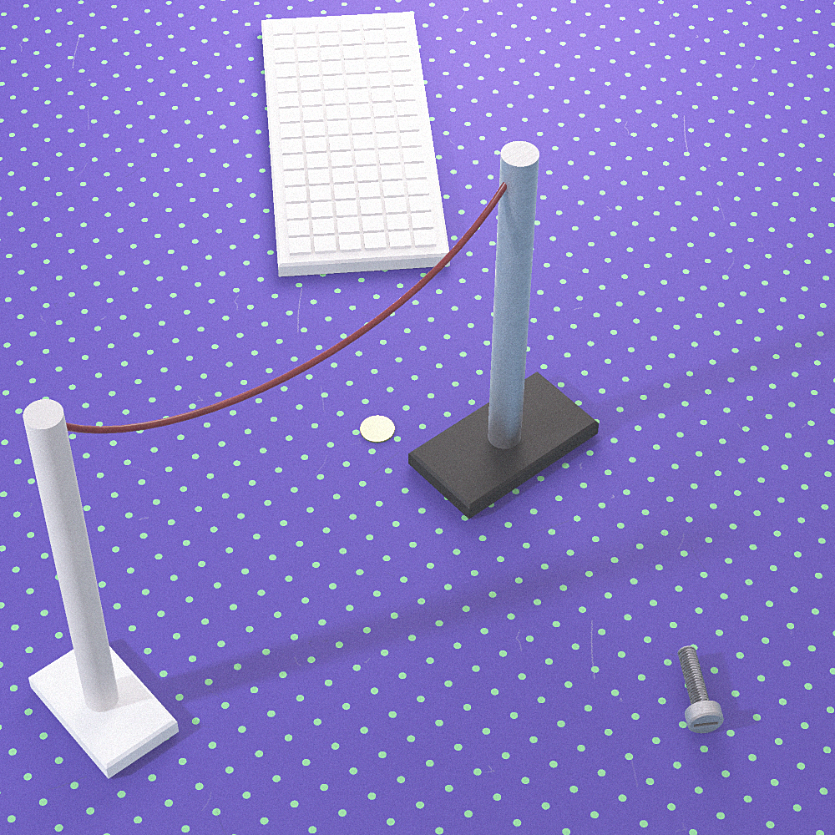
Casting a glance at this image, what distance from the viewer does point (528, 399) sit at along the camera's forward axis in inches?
55.61

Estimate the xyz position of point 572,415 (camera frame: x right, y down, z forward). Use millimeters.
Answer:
(109, -1, 1403)

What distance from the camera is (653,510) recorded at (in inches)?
53.77

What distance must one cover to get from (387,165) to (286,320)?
170 mm

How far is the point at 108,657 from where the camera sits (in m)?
1.208

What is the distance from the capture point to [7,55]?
1689 mm

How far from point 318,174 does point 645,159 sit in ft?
0.864

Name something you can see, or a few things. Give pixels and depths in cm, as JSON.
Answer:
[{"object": "keyboard", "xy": [351, 145], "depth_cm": 159.3}]

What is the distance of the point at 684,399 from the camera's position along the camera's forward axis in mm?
1433

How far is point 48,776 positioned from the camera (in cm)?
122.6

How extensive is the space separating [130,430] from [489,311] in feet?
1.486

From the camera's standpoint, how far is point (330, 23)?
5.550 feet

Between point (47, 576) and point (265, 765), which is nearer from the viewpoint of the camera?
point (265, 765)

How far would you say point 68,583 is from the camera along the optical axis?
114.0 centimetres

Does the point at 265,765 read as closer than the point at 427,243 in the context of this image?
Yes

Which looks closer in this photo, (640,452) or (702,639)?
(702,639)

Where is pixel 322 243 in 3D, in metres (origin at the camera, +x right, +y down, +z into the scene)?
(-0.072, -0.132, 1.514)

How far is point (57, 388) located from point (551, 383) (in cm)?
35.5
